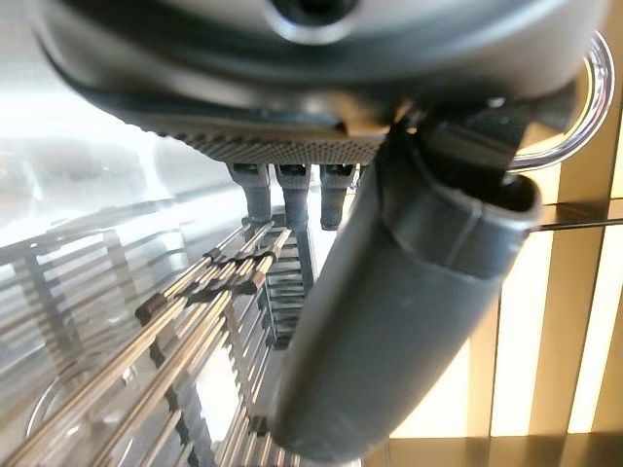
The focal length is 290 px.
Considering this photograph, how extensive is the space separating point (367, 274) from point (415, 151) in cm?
2.3

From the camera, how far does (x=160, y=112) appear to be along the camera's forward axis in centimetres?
5.3

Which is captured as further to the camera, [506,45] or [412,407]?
[412,407]

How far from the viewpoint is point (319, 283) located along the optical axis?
0.208 feet

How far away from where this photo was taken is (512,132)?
1.93 inches

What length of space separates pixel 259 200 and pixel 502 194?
12.0 cm

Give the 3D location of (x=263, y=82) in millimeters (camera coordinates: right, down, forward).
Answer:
(-9, -25, 46)

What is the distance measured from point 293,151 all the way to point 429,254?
5.0 centimetres

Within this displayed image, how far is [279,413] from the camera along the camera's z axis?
0.232 ft

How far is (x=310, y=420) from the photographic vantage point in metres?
0.06

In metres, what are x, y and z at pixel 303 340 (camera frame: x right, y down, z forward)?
(-0.005, 0.020, 0.064)

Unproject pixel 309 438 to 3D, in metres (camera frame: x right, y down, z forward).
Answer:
(-0.003, 0.043, 0.066)

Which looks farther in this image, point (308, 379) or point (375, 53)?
point (308, 379)

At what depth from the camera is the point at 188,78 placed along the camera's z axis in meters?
0.04

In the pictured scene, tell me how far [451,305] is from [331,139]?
4.3cm

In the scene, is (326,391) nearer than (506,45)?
No

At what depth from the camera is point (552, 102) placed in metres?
0.05

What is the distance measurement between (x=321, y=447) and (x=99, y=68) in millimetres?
82

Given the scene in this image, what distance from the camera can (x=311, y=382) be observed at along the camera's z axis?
0.06 m

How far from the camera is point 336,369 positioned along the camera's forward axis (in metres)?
0.06

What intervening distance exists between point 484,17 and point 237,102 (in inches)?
1.51
